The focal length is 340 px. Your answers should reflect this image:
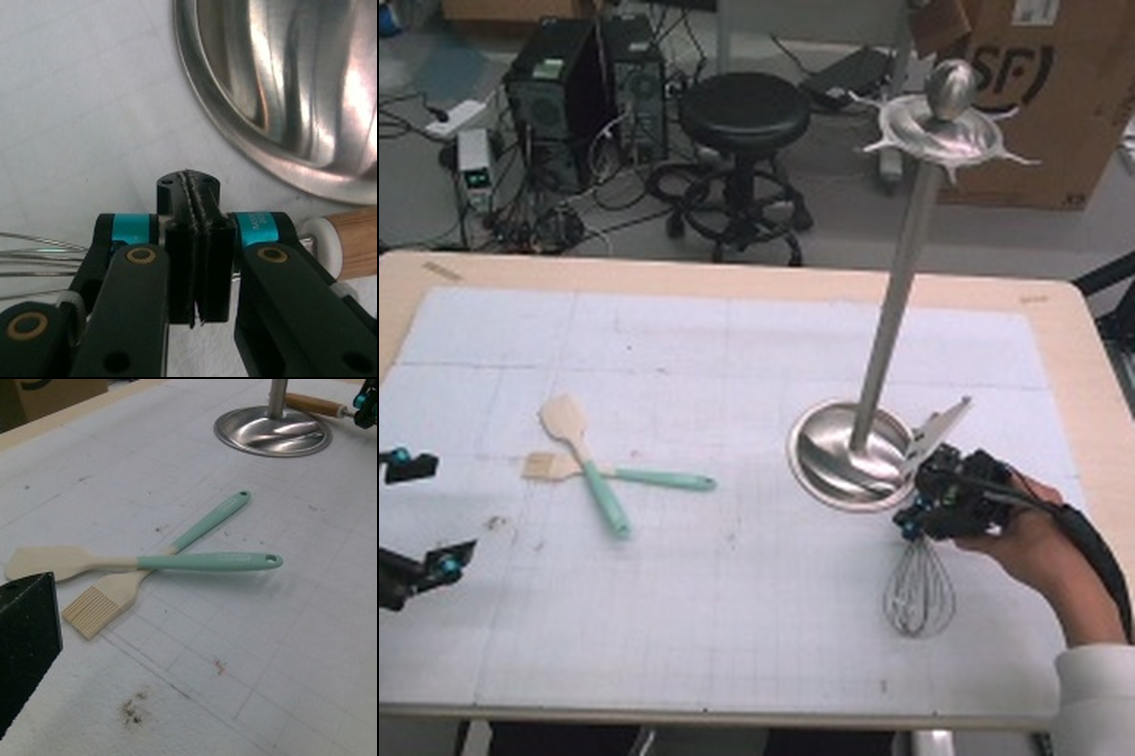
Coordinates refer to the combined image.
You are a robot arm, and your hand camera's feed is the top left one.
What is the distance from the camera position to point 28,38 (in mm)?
124

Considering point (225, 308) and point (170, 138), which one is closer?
point (225, 308)

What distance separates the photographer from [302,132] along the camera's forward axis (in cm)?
12.5

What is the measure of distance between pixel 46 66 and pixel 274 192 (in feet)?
0.317

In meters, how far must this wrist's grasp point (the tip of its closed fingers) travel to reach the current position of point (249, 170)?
0.032

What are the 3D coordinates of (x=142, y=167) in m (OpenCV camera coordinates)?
(-0.017, -0.008, 0.124)

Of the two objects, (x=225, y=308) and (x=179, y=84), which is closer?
(x=225, y=308)

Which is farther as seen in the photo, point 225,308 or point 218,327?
point 218,327

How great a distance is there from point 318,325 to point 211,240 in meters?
0.026

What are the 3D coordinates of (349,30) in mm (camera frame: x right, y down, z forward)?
(57, -57, 130)

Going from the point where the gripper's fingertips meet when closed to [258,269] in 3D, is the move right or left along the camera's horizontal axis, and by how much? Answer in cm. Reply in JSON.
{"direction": "right", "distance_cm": 1.7}

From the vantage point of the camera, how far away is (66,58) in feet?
0.408

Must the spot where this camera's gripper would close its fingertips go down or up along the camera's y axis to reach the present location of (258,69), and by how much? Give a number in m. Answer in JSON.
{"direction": "up", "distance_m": 0.049}

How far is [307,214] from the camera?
128 mm

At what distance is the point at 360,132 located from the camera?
0.127 metres

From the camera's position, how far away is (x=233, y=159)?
12.7 centimetres

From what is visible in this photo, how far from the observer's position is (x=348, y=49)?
12.9 cm

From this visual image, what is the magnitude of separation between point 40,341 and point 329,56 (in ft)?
0.422

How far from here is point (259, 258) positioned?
66 mm

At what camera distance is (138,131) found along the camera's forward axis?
12.5cm

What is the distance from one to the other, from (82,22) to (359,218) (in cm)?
11.9

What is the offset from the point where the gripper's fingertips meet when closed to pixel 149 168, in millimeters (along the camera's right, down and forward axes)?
(-10, -13, 11)

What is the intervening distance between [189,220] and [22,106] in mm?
86

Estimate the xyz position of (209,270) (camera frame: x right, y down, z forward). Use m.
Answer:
(0.004, 0.017, 0.073)
